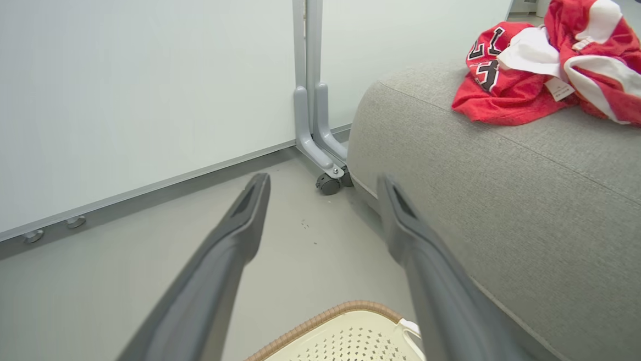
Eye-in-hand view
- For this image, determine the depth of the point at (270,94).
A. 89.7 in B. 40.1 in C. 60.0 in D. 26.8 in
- D
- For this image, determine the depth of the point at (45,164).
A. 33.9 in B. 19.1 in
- B
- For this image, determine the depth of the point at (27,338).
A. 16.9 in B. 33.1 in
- A
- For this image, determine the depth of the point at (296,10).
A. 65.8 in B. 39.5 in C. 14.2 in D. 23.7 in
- D
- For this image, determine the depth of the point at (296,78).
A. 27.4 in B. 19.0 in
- A
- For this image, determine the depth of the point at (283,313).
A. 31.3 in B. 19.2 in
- B
